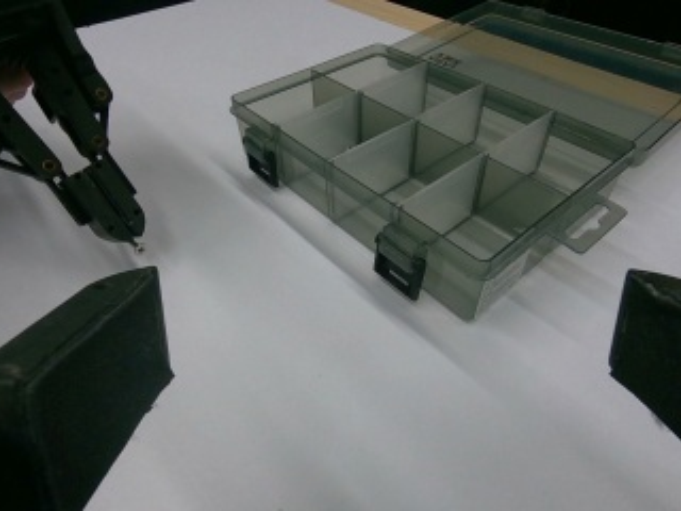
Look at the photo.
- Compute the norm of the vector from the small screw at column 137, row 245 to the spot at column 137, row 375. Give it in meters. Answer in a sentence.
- The direct distance between the small screw at column 137, row 245 and the spot at column 137, row 375 works out to 0.179 m.
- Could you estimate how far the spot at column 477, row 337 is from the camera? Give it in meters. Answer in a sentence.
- The spot at column 477, row 337 sits 0.205 m from the camera.
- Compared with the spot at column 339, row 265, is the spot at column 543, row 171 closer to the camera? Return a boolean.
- false
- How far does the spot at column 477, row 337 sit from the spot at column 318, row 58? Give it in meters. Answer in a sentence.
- The real-world distance between the spot at column 318, row 58 and the spot at column 477, row 337 is approximately 0.321 m.
